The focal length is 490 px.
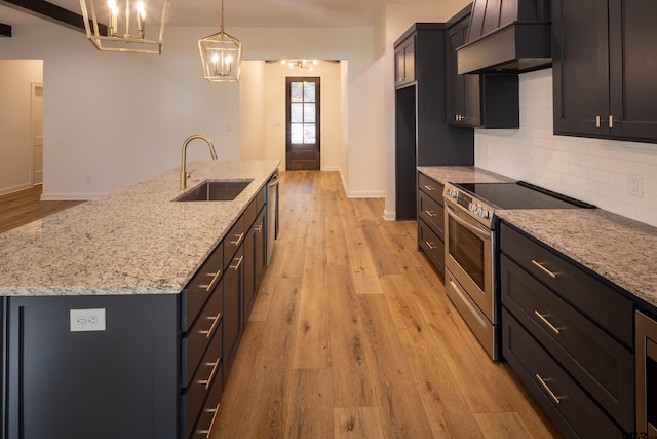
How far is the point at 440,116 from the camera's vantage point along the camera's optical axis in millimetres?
5059

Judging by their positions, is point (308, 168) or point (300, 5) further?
point (308, 168)

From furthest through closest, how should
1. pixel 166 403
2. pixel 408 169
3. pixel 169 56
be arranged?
pixel 169 56
pixel 408 169
pixel 166 403

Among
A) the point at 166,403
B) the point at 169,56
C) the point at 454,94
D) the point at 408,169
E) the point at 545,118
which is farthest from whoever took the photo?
the point at 169,56

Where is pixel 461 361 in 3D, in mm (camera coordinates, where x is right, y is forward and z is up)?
(738, 2725, -786)

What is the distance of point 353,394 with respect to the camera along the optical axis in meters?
2.40

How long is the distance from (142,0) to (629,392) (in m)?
2.36

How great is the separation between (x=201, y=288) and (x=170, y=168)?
7115 mm

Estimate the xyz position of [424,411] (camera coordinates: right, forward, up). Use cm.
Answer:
(44, 224, -88)

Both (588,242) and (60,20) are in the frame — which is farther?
(60,20)

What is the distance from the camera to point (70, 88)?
822 centimetres

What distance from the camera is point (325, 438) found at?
205cm

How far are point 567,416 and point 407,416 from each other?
0.66 metres

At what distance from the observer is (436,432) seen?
208 cm

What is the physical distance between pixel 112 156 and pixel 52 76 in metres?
1.58

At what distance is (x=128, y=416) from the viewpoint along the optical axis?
145 cm

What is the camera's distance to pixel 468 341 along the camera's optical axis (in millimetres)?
2965

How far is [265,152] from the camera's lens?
13.2 meters

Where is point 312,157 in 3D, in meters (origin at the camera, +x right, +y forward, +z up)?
(-0.45, 13.78, 1.73)

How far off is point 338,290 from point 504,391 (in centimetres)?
174

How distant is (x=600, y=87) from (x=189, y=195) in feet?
8.15

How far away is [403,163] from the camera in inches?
251

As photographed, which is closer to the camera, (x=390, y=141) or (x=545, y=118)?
(x=545, y=118)
